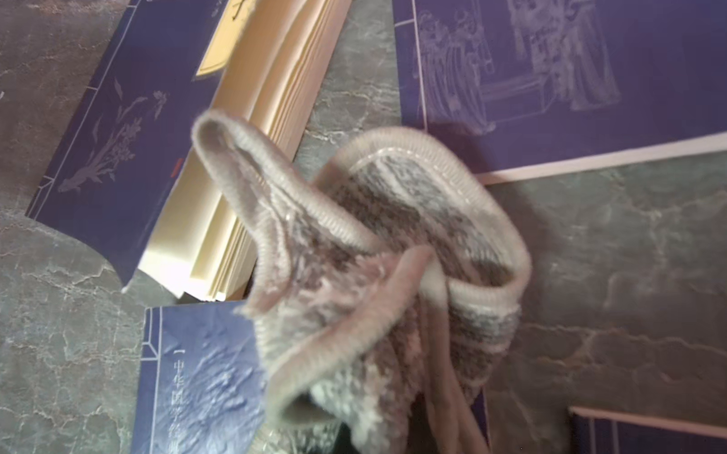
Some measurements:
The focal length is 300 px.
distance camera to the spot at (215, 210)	114 mm
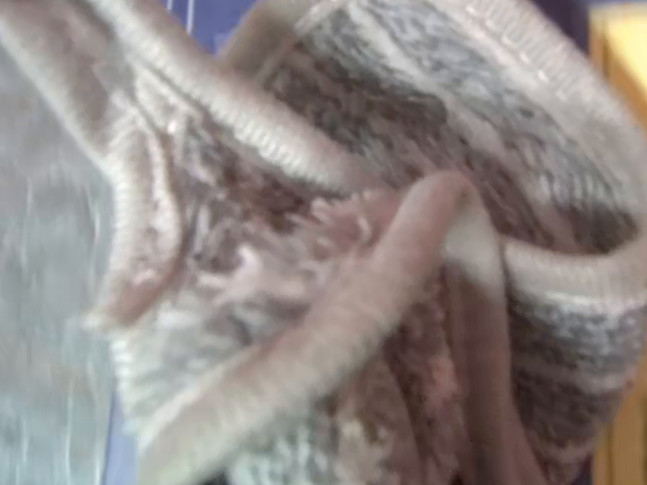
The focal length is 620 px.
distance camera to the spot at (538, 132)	89 mm
